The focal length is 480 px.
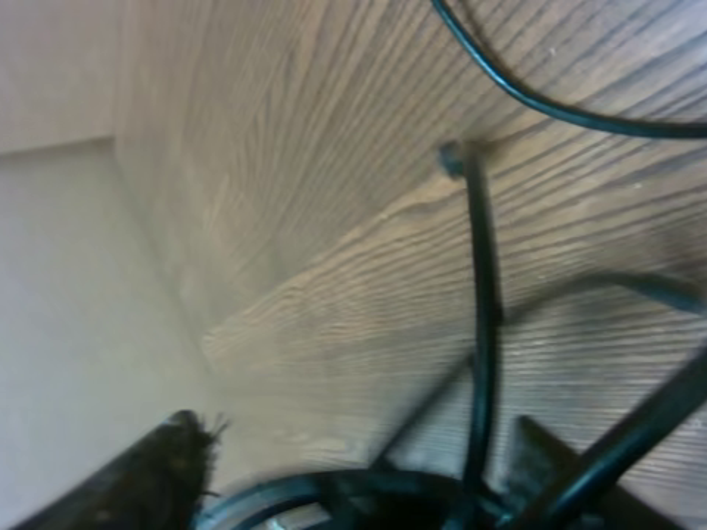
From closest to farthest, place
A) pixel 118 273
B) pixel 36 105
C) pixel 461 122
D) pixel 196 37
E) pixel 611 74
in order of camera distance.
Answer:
pixel 611 74
pixel 461 122
pixel 196 37
pixel 36 105
pixel 118 273

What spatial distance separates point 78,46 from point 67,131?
8.03 inches

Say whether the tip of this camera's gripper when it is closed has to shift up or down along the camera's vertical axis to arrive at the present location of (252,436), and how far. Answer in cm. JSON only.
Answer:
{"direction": "down", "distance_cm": 24.1}

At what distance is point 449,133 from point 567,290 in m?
0.088

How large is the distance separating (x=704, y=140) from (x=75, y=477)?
84.2 centimetres

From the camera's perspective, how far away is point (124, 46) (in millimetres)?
595

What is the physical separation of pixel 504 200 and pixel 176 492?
0.174 metres

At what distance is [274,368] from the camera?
0.556 metres

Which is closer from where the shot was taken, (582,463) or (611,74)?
(582,463)

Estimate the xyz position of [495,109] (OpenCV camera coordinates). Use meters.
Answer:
(0.059, -0.065, 0.197)

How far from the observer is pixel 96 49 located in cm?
60.5

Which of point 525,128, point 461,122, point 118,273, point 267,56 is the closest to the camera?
point 525,128

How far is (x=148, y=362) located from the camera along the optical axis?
802 mm

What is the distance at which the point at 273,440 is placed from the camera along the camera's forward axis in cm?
67.7

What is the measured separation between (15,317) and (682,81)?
858 millimetres

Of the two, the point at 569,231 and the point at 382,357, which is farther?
the point at 382,357

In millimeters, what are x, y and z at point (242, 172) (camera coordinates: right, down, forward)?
(-100, -83, 432)

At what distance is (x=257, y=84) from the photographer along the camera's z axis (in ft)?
1.156

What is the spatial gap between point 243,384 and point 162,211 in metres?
0.289

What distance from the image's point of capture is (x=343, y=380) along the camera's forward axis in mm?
411

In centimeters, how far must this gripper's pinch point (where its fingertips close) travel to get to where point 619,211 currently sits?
13.2

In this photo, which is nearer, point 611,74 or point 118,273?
point 611,74

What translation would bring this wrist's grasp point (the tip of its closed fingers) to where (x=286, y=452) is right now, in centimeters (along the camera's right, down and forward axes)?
(-9.1, 21.7, 54.7)

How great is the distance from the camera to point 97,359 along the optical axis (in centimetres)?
76.7

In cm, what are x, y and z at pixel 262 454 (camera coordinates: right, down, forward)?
(-14.2, 29.9, 75.8)

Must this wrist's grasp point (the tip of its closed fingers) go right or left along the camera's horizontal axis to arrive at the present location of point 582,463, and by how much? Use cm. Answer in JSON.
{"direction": "right", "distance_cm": 3.2}

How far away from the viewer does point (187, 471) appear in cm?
8.5
